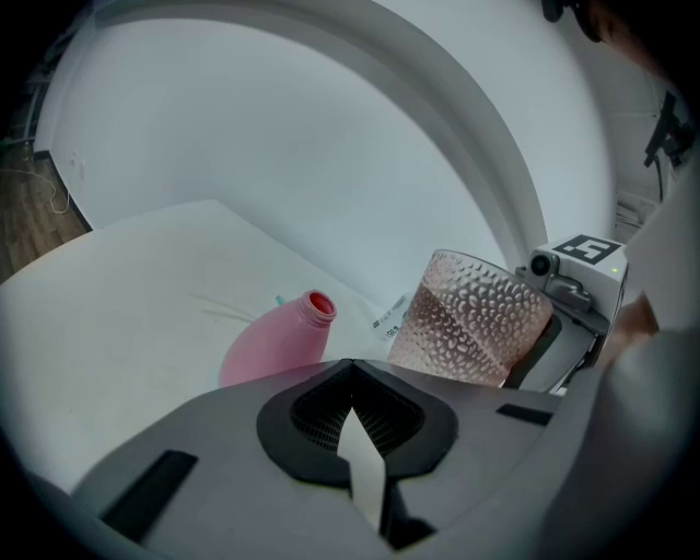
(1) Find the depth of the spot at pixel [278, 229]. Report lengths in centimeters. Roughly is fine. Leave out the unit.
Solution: 49
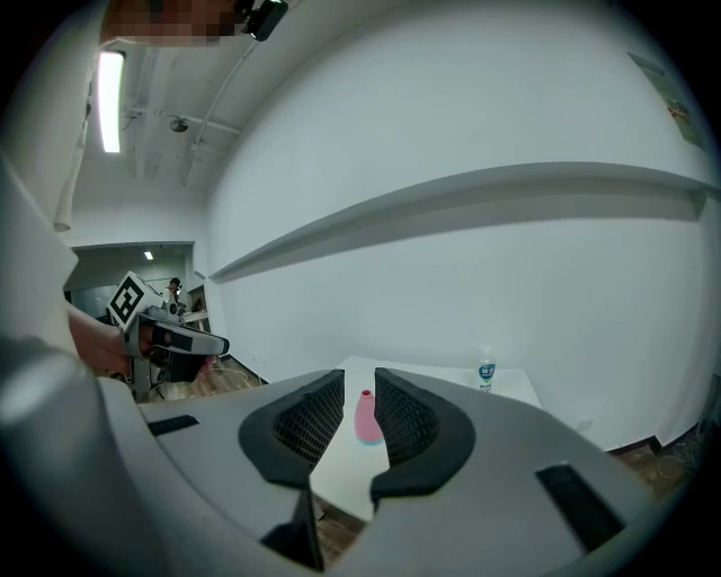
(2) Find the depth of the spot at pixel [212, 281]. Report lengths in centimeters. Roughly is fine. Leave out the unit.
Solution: 250
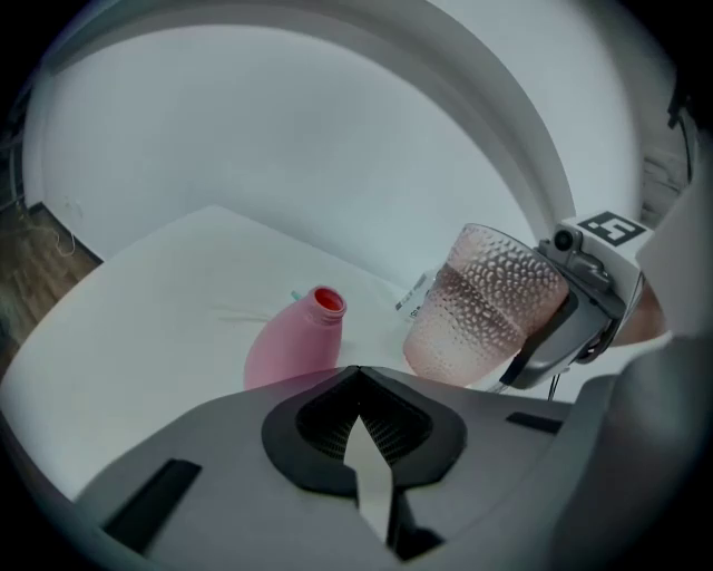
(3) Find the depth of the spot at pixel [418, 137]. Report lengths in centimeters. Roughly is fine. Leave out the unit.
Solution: 37
